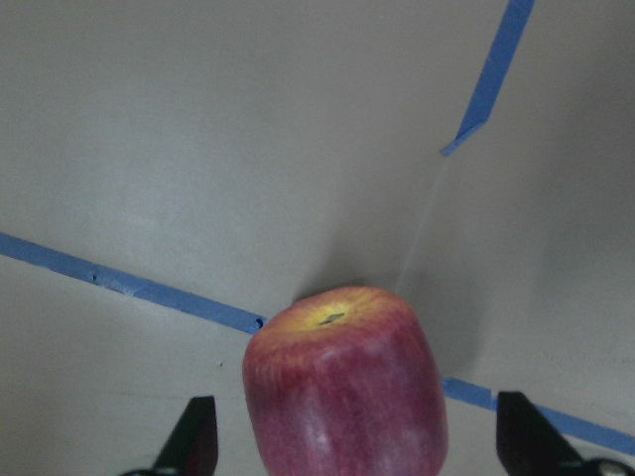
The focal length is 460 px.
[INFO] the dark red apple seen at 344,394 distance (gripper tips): 0.6 in
